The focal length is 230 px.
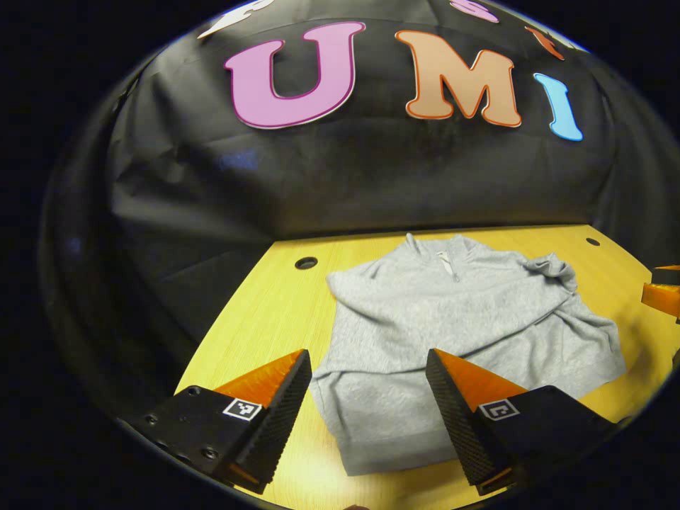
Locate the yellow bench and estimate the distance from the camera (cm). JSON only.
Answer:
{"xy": [258, 319], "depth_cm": 37.3}

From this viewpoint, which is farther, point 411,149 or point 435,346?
point 411,149

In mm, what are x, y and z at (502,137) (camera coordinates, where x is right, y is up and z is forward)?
(377, 332, 370)

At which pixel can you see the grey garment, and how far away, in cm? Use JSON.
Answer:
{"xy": [456, 333], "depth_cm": 23.0}

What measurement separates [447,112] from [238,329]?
636 mm

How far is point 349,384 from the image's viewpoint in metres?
0.229

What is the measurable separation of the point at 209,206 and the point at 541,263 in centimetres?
72.9

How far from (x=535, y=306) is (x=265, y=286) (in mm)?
494

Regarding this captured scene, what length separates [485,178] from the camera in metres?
0.443

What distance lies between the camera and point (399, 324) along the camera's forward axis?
249mm

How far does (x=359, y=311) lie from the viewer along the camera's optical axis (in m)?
0.308

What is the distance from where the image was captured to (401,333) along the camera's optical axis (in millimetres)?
244

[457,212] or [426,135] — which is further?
[457,212]

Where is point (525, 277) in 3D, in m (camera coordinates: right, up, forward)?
(0.314, -0.043, 0.289)

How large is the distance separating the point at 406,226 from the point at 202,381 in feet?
1.876

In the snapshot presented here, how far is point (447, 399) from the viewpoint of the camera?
80 mm

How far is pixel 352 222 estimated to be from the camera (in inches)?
21.75

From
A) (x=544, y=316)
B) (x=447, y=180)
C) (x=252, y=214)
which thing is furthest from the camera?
(x=252, y=214)

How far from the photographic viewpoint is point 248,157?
1.466ft
